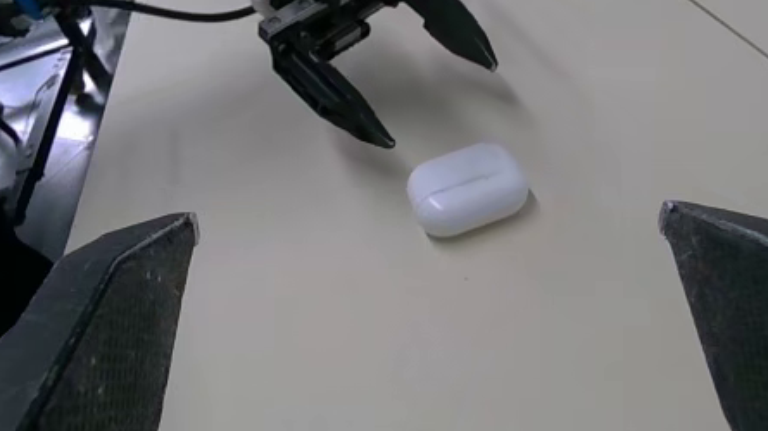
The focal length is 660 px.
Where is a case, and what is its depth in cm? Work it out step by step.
Location: (468, 190)
Edge pixels: (412, 210), (520, 169)
Size in the image = √((520 - 412)² + (210 - 169)²) = 116 px
Actual size ≈ 5.4 cm
Distance from the camera = focal length × actual size / size in the image = 660 × 5.4 / 116 = 30.7 cm
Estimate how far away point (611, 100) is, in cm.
35.1
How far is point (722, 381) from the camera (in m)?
0.087
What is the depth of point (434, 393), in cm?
25.1
